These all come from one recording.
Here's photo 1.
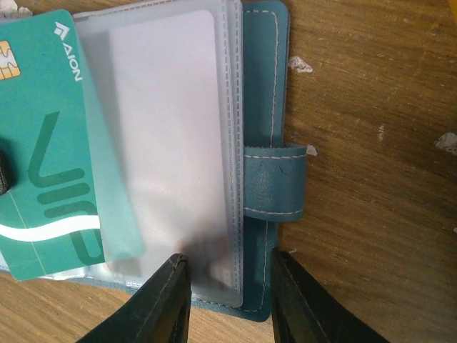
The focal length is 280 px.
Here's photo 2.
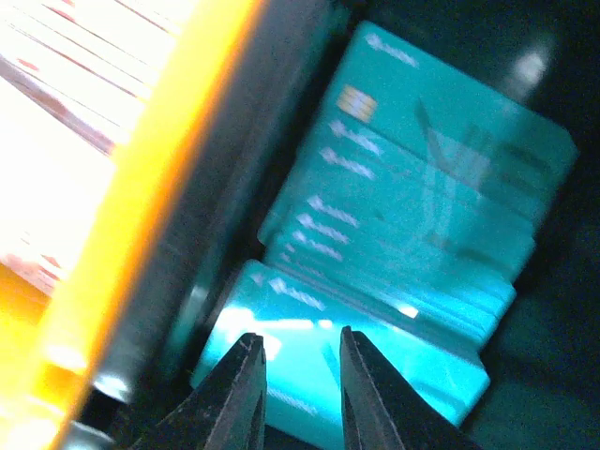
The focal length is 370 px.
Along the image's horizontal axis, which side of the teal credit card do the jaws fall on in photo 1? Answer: right
